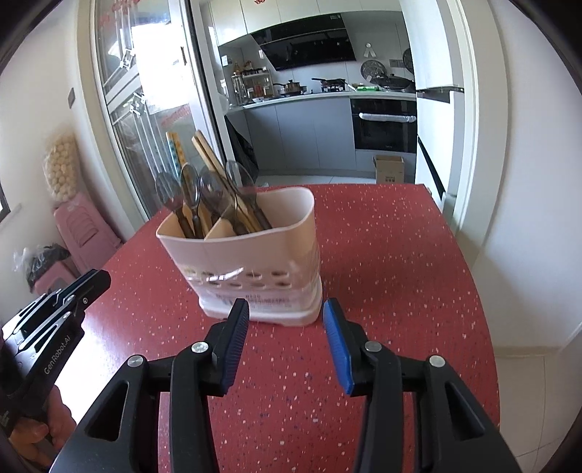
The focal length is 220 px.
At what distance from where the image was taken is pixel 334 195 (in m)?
0.484

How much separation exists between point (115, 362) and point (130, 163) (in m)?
1.013

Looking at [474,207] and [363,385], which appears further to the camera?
[474,207]

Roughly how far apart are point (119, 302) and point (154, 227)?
0.275 m

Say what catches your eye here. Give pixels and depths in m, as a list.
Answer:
- holder (254,255): 0.184 m
- cardboard box (389,169): 1.529 m
- oven (386,123): 1.454 m

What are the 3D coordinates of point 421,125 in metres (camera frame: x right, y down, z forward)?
(0.701, -0.634, 0.864)

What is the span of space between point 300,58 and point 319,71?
0.829 feet

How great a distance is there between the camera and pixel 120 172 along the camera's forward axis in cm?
88.9

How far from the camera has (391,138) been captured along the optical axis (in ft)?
4.975

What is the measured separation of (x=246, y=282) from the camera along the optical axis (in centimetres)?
21.1

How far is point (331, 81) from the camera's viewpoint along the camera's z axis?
1591 mm

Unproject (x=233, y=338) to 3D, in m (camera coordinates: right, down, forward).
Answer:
(-0.021, 0.037, 0.085)

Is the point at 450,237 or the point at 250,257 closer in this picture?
the point at 250,257

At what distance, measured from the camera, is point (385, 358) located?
0.222 feet

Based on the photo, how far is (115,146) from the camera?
78.4 cm

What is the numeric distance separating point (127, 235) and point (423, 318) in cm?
150.9

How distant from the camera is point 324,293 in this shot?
27.6 cm

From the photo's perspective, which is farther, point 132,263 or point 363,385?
point 132,263
